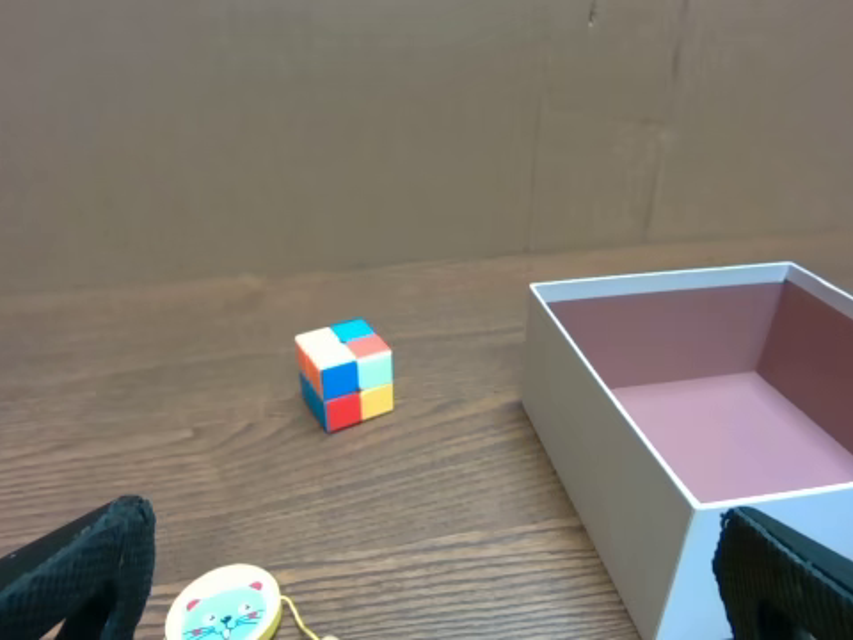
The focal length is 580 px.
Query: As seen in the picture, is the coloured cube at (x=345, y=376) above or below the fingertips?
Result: above
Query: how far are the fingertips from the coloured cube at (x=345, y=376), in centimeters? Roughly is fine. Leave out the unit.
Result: 28
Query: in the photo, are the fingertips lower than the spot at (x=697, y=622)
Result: no
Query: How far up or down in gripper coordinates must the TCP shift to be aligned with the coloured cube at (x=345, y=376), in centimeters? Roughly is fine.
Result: down 12
